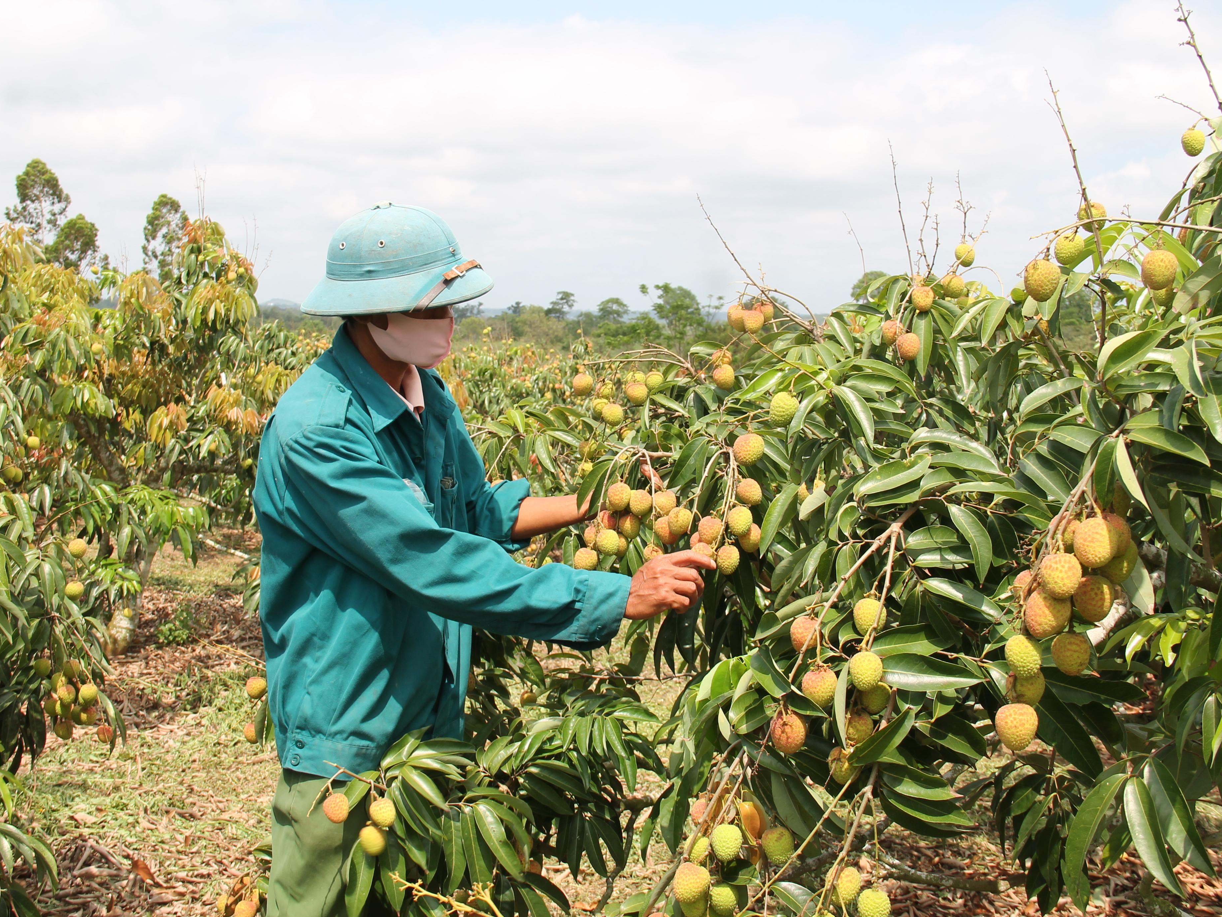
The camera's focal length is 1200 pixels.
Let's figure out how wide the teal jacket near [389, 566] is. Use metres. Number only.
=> 0.56
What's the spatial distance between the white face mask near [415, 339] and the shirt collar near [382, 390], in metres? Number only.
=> 0.10
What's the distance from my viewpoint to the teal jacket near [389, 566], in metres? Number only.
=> 1.76
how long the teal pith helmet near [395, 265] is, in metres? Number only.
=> 0.27
